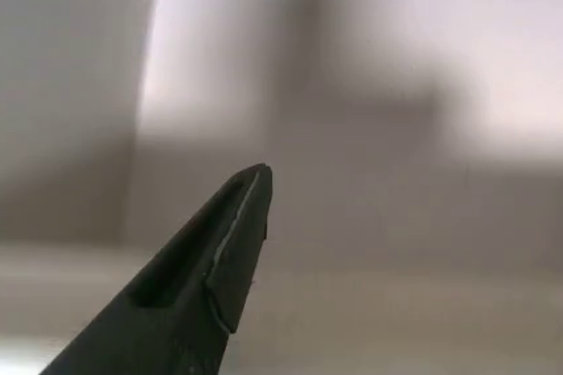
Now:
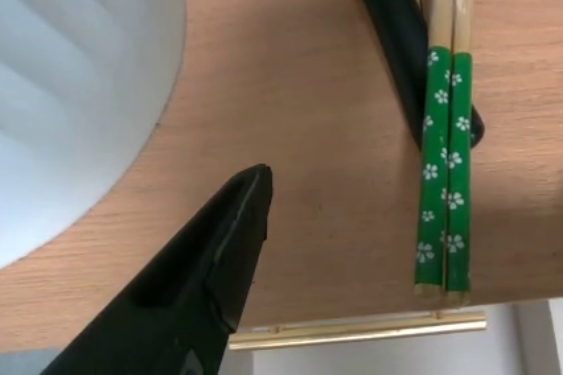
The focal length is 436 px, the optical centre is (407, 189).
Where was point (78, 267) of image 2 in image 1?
out of view
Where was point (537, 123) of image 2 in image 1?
out of view
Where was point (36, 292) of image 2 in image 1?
out of view
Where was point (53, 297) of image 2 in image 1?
out of view
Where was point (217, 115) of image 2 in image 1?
out of view
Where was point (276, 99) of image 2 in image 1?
out of view
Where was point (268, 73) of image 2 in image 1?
out of view
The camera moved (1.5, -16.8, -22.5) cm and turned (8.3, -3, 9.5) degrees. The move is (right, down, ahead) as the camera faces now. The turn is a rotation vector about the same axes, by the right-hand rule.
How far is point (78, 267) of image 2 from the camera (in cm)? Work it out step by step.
Same point in image 1: out of view, so can't triangulate
Depth ≈ 13.5 cm
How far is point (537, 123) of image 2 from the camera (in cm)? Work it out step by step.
Same point in image 1: out of view, so can't triangulate
Depth ≈ 15.0 cm
